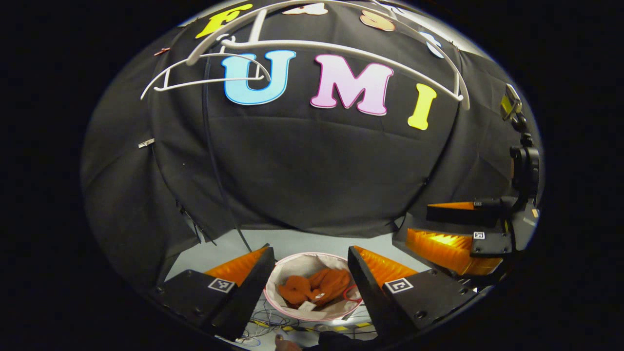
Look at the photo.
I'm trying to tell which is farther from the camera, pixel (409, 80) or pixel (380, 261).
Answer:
pixel (409, 80)
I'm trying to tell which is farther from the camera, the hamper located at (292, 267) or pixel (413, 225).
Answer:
pixel (413, 225)
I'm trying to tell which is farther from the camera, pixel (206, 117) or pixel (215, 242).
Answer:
pixel (215, 242)
